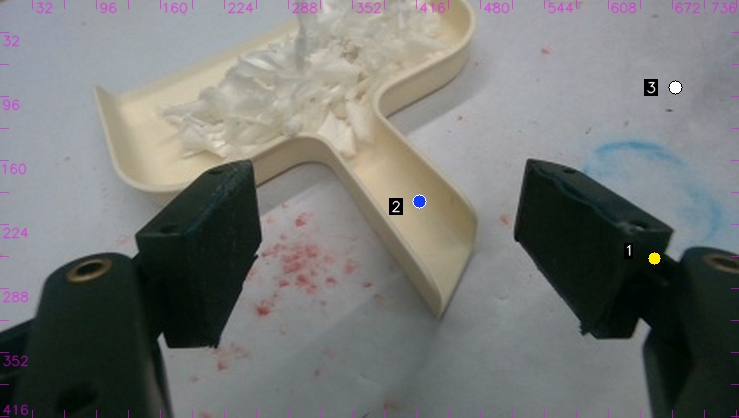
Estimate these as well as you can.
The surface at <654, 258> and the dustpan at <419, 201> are 87 mm apart.
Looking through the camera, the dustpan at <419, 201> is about 150 mm away.
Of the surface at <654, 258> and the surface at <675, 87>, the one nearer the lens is the surface at <654, 258>.
